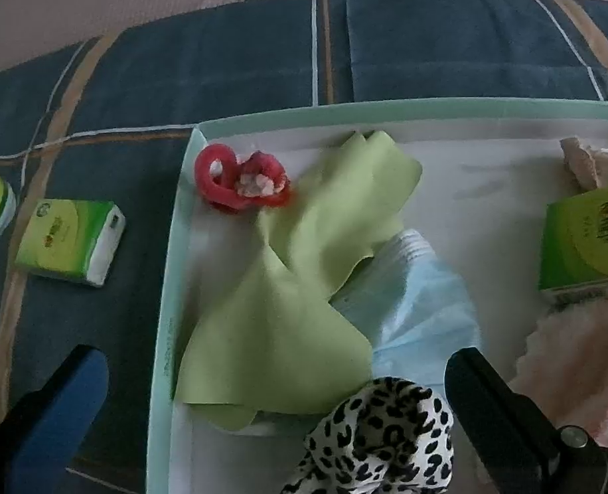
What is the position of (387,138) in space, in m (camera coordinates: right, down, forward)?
(0.043, -0.055, 0.202)

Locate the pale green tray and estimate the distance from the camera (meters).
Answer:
[166, 326], 0.163 meters

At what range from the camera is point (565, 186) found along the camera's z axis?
0.601 ft

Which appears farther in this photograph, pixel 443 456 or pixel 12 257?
pixel 12 257

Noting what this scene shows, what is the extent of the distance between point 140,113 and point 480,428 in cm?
26.6

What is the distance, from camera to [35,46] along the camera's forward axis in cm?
36.8

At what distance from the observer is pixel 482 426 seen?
8.6cm

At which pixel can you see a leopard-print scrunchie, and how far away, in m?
(365, 484), 0.116 m

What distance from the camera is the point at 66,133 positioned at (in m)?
0.260

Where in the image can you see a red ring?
(239, 182)

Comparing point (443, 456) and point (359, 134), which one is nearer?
point (443, 456)

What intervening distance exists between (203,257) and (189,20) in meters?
0.229

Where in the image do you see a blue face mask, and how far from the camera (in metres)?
(418, 311), 0.151 metres

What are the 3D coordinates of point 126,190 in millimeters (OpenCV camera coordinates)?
(-107, -34, 229)

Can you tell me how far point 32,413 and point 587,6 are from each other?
0.438 m

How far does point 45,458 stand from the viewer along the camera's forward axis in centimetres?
6.6

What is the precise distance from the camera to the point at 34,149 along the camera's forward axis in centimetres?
26.4

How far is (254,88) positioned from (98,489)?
251mm

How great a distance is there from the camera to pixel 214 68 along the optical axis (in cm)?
26.2

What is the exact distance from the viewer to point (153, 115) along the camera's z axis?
25.0 centimetres

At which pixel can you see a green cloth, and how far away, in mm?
(298, 279), 155 mm

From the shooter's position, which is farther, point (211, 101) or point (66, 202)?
point (211, 101)
